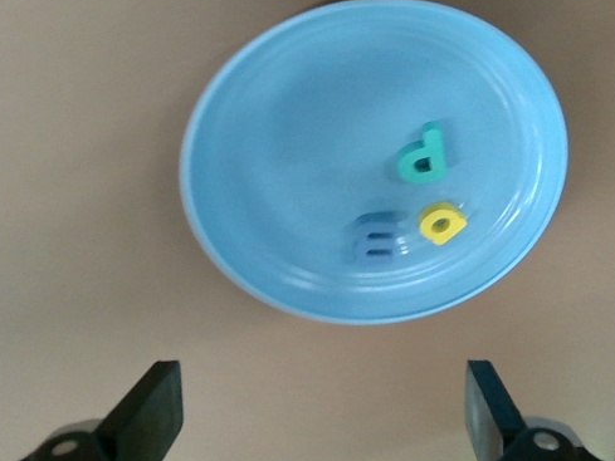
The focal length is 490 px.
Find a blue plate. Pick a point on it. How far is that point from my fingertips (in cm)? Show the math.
Where the fingertips would meet: at (325, 371), depth ≈ 16.4 cm
Blue plate: at (372, 170), depth ≈ 27.2 cm
Forward = object depth − fingertip depth = 27.2 − 16.4 = 10.8 cm
Right of the fingertips ≈ 2.0 cm
Down from the fingertips ≈ -7.2 cm
Straight-line distance = √(forward² + right² + down²) = √(10.8² + 2.0² + (-7.2)²) = 13.1 cm
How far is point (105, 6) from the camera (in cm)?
22.1
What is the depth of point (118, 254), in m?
0.299
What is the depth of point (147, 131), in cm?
25.6
